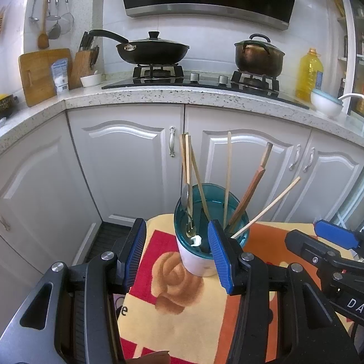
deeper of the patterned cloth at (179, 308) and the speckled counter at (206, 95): The speckled counter.
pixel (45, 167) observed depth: 44.9 cm.
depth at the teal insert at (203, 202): 29.4 cm.
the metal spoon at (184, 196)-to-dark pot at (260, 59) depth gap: 22.9 cm.
